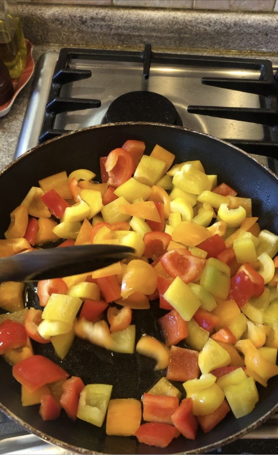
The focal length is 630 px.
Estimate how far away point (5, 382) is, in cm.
49.2
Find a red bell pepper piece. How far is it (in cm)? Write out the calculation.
Location: (37, 372)
Edge pixels: (12, 372), (68, 373)
Size in pixels = √((68 − 12)² + (373 − 372)²) = 56 px
Physical size ≈ 4.3 cm
Distance from the camera = focal length × physical size / size in pixels = 630 × 4.3 / 56 = 48.4 cm
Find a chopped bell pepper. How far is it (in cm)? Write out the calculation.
Location: (94, 403)
Edge pixels: (89, 422), (100, 384)
Size in pixels = √((100 − 89)² + (422 − 384)²) = 40 px
Physical size ≈ 3.1 cm
Distance from the camera = focal length × physical size / size in pixels = 630 × 3.1 / 40 = 48.8 cm
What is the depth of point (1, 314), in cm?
53.8
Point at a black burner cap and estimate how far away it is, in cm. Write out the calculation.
Location: (142, 108)
Edge pixels: (108, 108), (175, 110)
Size in pixels = √((175 − 108)² + (110 − 108)²) = 67 px
Physical size ≈ 6.7 cm
Distance from the camera = focal length × physical size / size in pixels = 630 × 6.7 / 67 = 63.0 cm
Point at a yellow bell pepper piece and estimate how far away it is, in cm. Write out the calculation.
Location: (182, 299)
Edge pixels: (172, 281), (192, 316)
Size in pixels = √((192 − 172)² + (316 − 281)²) = 40 px
Physical size ≈ 3.3 cm
Distance from the camera = focal length × physical size / size in pixels = 630 × 3.3 / 40 = 52.0 cm
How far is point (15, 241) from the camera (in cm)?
55.5
